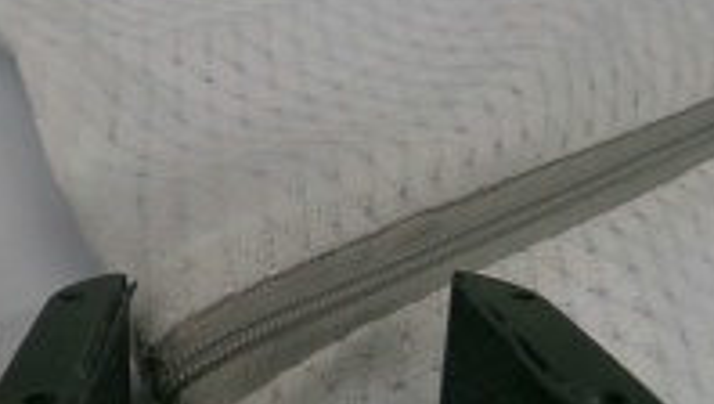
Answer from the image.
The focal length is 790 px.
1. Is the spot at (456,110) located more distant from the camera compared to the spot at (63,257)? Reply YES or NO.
YES
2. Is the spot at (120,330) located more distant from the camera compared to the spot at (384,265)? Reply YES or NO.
NO
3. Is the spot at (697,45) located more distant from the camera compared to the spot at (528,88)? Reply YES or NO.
YES
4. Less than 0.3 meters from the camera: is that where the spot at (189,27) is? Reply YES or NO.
YES
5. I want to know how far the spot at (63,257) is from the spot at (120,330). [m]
0.031 meters
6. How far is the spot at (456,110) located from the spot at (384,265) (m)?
0.040 meters
